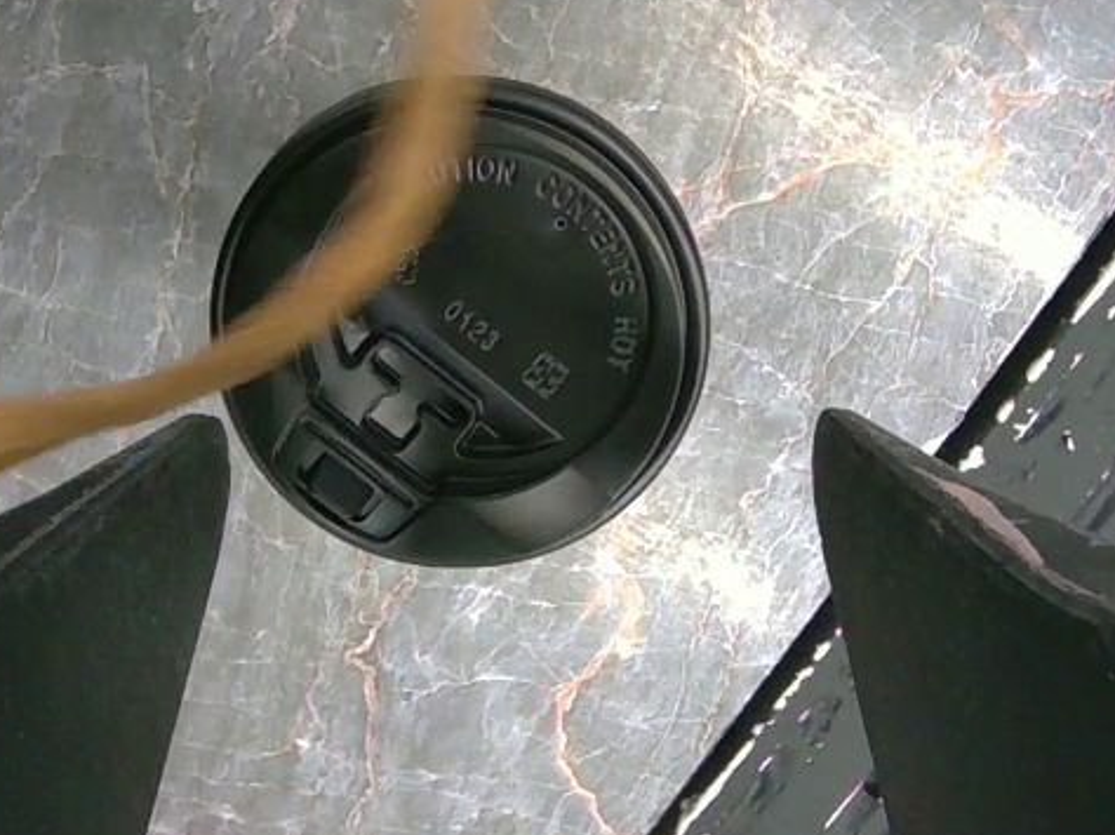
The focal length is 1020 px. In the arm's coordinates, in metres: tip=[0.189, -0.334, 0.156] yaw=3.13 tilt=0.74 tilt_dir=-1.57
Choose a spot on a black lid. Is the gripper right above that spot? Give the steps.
Black lid: at (459, 433)
Going straight down, the gripper lands at: (518, 396)
Gap right in the image: about -0.010 m
Gap up in the image: about -0.007 m
Image right, in the arm's axes = (cos(yaw), sin(yaw)) = (cos(3.13), sin(3.13)) = (-1.000, 0.012)
Image up, in the arm's axes = (-sin(yaw), cos(yaw)) = (-0.012, -1.000)
Move = gap right * image right + gap up * image up = -0.010 * (-1.000, 0.012) + (-0.007) * (-0.012, -1.000) = (0.010, 0.007) m
New position = tip + move = (0.189, -0.334) + (0.010, 0.007) = (0.199, -0.327) m
Distance to move = sqrt(0.010^2 + 0.007^2) = 0.012 m
Lined up (within 0.02 m)? 0.012 < 0.02, so yes
